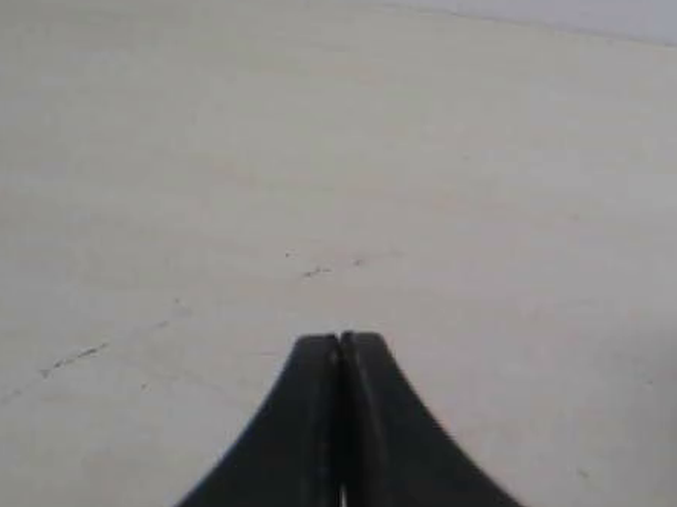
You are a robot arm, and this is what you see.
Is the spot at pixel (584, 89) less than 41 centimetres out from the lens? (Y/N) N
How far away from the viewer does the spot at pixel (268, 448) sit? 8.4 centimetres
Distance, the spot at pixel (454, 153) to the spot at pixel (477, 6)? 22.9 centimetres
